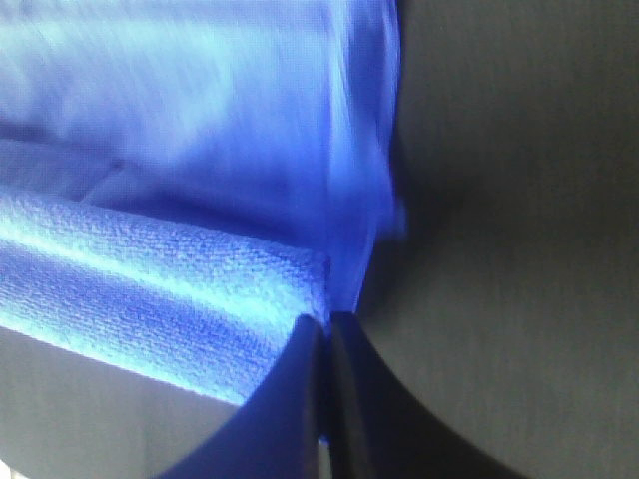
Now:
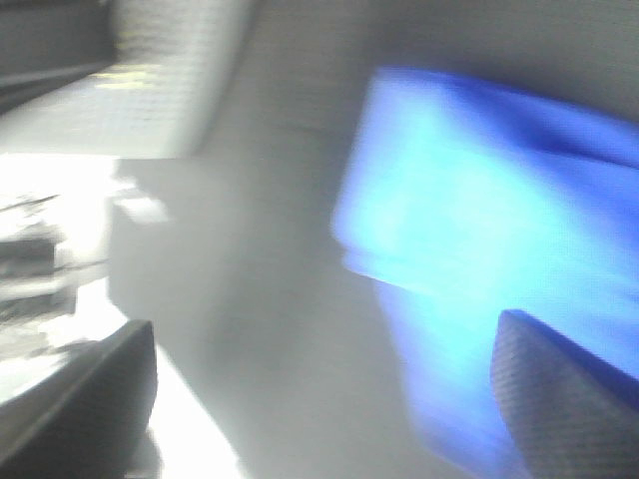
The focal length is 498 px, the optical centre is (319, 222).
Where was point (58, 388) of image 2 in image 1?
on the gripper
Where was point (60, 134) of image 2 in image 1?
out of view
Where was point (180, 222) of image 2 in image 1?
out of view
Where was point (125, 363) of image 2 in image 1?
on the gripper
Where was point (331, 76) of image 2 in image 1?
out of view
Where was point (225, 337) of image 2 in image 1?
out of view
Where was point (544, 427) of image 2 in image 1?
on the gripper
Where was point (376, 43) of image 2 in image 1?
out of view
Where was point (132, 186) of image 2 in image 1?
out of view
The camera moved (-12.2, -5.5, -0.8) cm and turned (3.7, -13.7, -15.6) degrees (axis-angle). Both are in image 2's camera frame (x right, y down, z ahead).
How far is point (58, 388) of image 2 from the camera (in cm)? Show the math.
Same point in image 1: it moves with the camera, so can't triangulate
Estimated depth: about 8.6 cm
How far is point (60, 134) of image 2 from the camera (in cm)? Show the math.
Same point in image 1: out of view, so can't triangulate
Estimated depth: about 42.5 cm
